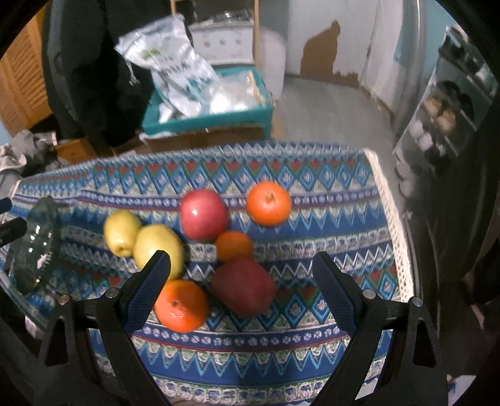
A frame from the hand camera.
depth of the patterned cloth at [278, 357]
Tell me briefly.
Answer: 18.1 cm.
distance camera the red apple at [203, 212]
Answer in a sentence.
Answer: It's roughly 22.8 cm from the lens.
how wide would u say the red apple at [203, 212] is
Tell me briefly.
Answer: Maybe 6.1 cm.
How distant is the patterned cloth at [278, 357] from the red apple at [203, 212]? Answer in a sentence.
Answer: I get 21.1 cm.
